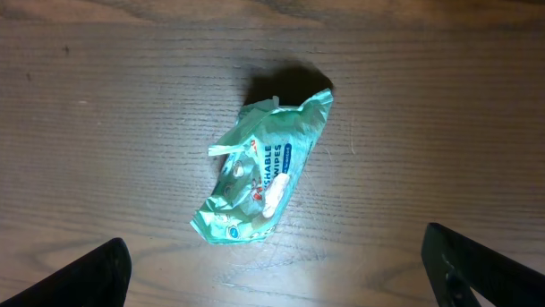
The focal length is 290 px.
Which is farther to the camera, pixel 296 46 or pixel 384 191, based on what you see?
pixel 384 191

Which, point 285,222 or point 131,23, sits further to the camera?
point 285,222

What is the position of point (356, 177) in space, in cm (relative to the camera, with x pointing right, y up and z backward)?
(6.1, -1.8, -21.4)

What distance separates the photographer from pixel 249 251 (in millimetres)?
257

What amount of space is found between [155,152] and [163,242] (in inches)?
3.61

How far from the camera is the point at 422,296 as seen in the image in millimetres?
268

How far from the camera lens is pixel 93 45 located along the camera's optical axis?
0.181 m

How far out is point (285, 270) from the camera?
0.265m

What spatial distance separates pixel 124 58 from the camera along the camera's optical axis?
0.184 meters

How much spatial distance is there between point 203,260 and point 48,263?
0.531 ft

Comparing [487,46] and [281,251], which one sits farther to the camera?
[281,251]

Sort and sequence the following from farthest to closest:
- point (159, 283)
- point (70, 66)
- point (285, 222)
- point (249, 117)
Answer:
point (159, 283) → point (285, 222) → point (70, 66) → point (249, 117)

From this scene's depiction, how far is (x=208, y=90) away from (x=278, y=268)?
0.170 m

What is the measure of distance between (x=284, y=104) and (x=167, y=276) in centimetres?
20.7

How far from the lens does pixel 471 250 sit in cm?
7.5

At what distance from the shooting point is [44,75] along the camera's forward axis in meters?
0.192

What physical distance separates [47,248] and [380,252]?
0.309 m

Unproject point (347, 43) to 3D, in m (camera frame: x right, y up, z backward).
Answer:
(0.044, 0.065, -0.171)

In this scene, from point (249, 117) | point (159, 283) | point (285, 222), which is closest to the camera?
point (249, 117)

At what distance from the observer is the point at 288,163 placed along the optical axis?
0.542 feet

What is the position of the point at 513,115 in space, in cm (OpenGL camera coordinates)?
(15.2, 2.4, -18.4)

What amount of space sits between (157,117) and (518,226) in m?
0.282

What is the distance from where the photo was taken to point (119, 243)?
91mm
